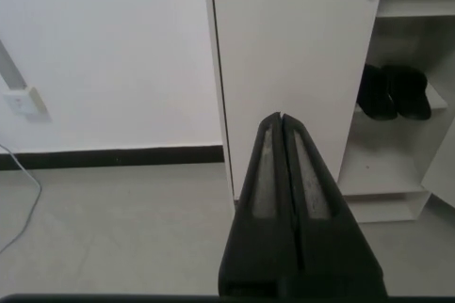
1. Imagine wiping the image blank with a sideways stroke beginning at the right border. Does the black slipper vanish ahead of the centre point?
yes
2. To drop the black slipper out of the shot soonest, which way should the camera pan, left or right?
left
